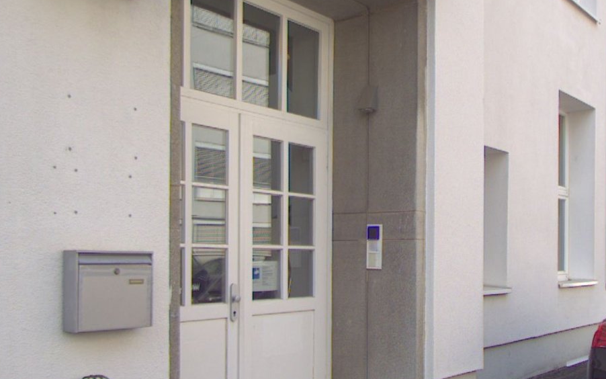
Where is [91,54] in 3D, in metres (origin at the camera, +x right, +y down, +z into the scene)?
(-0.90, -0.55, 3.00)

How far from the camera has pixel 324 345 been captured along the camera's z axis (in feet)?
17.3

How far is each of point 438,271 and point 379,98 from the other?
4.44 ft

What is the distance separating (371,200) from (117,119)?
2527 millimetres

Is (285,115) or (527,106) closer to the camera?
(285,115)

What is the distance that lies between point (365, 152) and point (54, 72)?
2.80m

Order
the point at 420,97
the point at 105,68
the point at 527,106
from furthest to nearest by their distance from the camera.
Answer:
1. the point at 527,106
2. the point at 420,97
3. the point at 105,68

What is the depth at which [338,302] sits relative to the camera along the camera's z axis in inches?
208

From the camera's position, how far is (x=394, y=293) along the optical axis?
4942mm

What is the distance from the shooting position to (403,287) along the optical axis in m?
4.89

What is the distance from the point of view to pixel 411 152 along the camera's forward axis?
5.01 metres

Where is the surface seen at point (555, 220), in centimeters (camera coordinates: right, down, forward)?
(376, 43, 951)

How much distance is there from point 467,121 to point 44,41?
138 inches

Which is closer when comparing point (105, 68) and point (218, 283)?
point (105, 68)

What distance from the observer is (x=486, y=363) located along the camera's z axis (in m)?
6.69

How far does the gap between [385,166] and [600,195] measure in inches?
231

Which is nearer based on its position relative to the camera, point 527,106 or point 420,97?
point 420,97

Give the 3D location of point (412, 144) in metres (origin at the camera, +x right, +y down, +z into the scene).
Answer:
(0.82, -0.32, 4.95)

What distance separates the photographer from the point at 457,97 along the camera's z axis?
5.36 m

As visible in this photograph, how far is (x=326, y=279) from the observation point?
5347 mm

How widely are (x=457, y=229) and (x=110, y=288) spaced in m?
3.14

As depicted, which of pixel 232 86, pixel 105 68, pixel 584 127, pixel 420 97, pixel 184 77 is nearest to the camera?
pixel 105 68

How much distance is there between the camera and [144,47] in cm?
321
